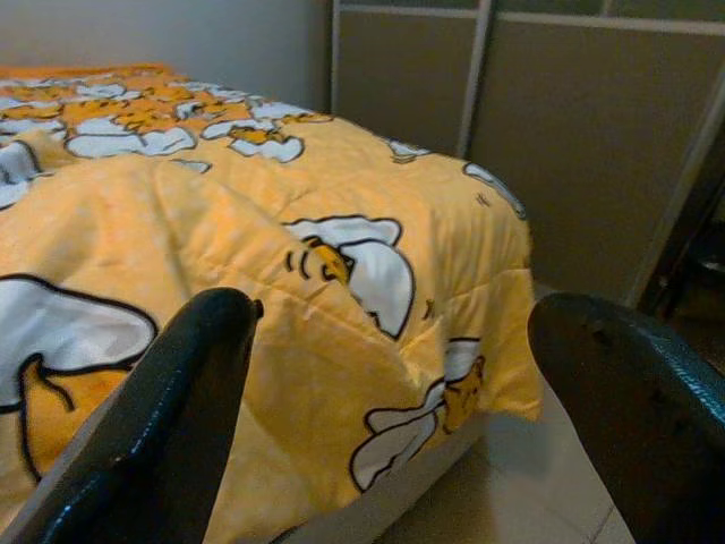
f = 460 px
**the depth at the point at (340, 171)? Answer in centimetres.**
64.8 cm

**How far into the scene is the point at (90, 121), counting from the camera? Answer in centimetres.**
83.5 cm

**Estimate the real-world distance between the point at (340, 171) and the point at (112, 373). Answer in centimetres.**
40.8 cm

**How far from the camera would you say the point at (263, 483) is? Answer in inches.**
14.7 in

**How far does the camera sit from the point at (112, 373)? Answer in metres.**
0.334 m

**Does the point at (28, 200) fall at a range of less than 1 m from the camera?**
yes

